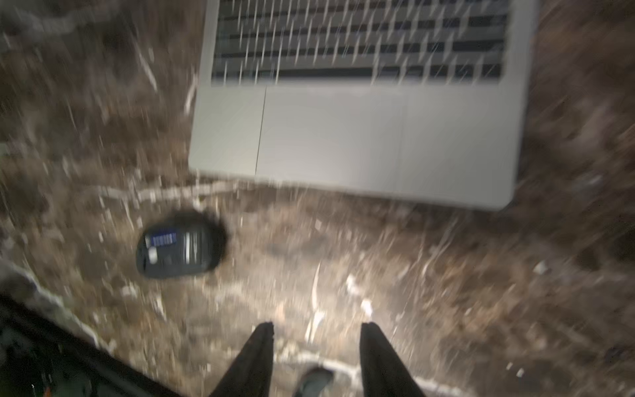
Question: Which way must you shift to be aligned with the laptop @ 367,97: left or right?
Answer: Right

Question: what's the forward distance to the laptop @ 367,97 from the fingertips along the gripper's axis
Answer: 6.6 inches

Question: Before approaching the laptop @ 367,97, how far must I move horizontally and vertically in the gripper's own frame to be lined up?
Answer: Right by 1.9 inches; up by 3.1 inches

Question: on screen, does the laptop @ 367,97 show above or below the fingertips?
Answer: Above

